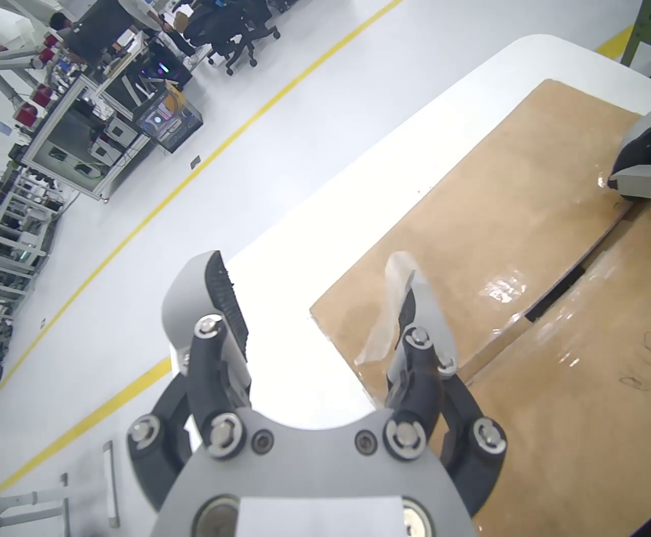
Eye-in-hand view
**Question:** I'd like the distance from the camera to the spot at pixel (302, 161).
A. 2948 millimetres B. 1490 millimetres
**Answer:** B.

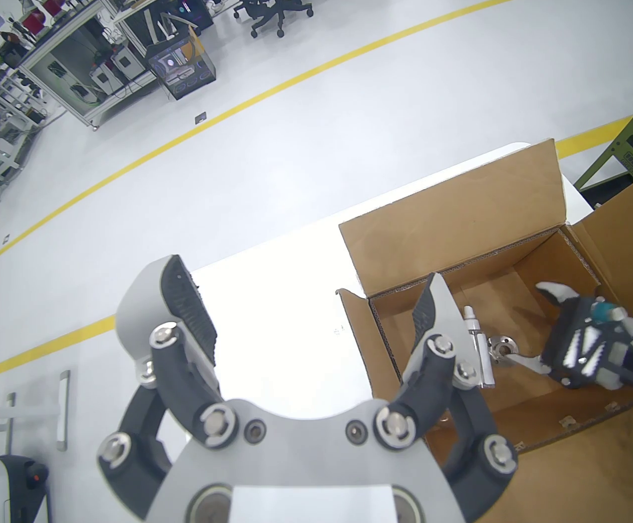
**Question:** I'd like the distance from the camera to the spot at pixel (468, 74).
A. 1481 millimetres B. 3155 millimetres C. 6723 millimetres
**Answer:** A.

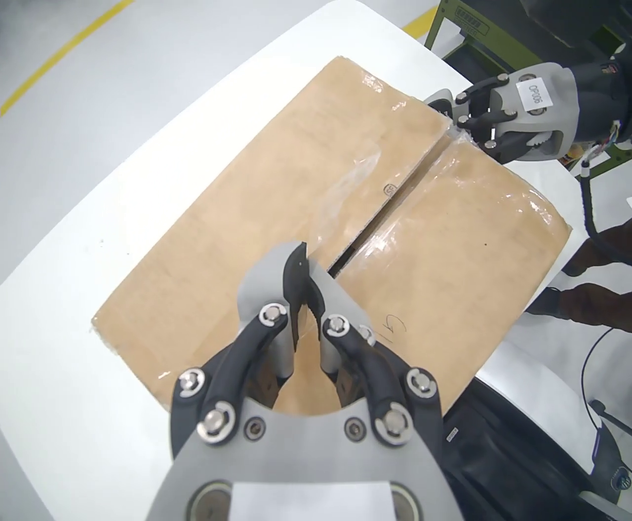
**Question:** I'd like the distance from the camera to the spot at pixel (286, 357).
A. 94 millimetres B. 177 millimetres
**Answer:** A.

